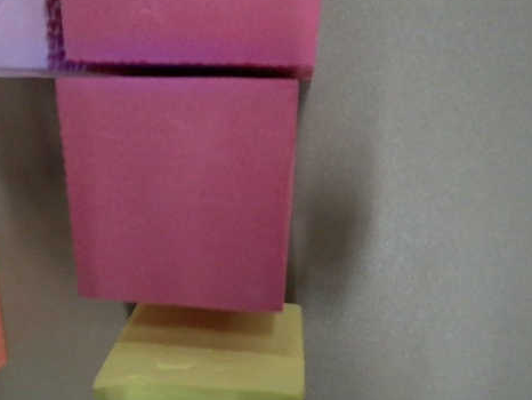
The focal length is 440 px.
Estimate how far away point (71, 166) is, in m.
0.11
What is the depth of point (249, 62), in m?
0.10
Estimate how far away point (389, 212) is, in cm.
16.4
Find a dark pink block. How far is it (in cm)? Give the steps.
Position in the image: (180, 162)
Endpoints: (170, 303), (178, 77)
Size in the image = √((178 − 170)² + (303 − 77)²) = 226 px
Actual size ≈ 5.8 cm
Depth = focal length × actual size / size in the image = 440 × 5.8 / 226 = 11.3 cm
